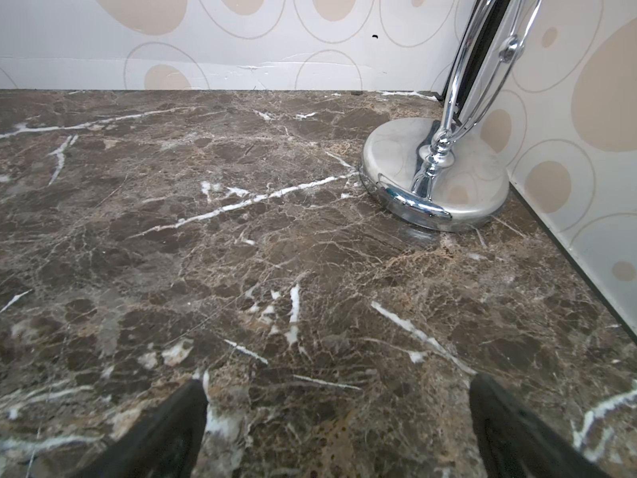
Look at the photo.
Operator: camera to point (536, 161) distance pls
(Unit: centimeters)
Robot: roughly 31.3 centimeters
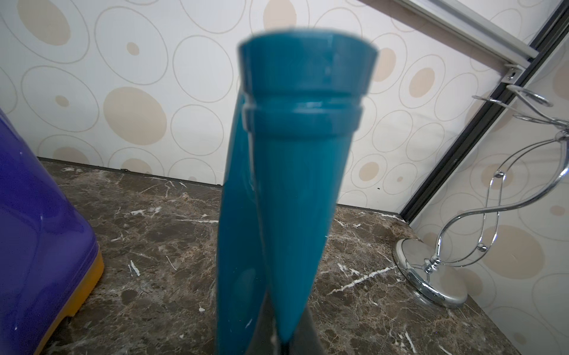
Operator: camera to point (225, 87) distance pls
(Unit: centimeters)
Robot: roughly 38.5 centimeters
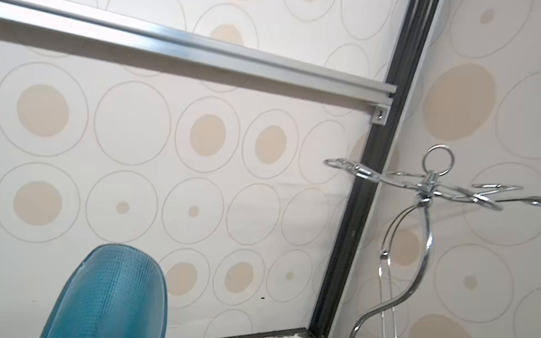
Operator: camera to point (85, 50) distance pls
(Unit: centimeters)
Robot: roughly 42.9 centimeters
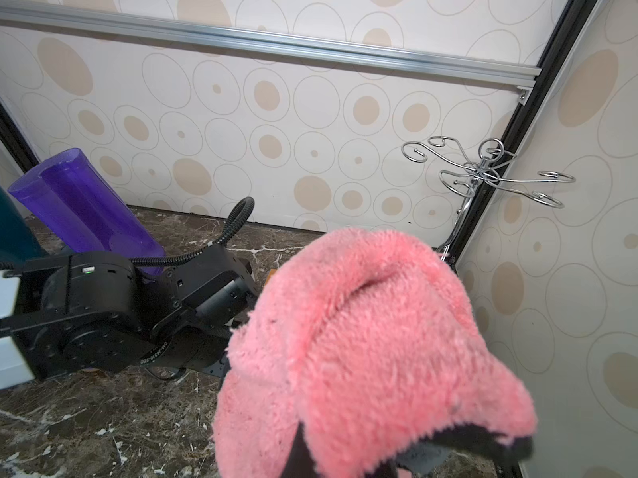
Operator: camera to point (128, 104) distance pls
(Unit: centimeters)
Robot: roughly 66.1 centimeters
